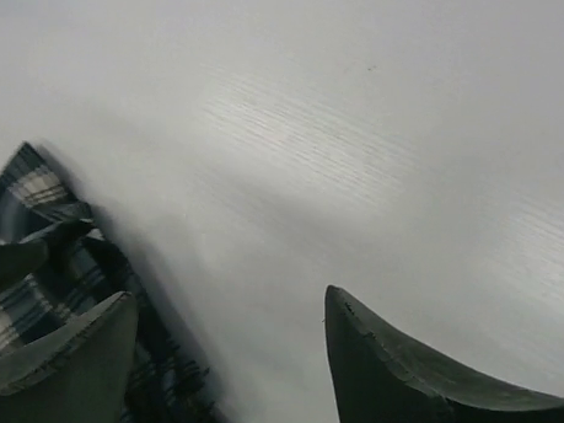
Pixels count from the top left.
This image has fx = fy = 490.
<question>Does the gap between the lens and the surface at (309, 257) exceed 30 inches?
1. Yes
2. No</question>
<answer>2. No</answer>
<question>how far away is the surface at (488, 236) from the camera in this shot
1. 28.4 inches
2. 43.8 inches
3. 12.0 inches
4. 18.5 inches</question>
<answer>3. 12.0 inches</answer>
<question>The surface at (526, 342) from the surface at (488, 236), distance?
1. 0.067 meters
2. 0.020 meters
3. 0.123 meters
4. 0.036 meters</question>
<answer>1. 0.067 meters</answer>
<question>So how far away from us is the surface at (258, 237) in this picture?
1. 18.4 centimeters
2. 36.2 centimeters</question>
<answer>2. 36.2 centimeters</answer>
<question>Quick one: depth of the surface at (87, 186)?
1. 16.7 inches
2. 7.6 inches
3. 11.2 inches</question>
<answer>1. 16.7 inches</answer>
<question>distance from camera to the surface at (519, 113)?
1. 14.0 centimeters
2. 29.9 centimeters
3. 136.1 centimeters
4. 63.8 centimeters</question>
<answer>2. 29.9 centimeters</answer>
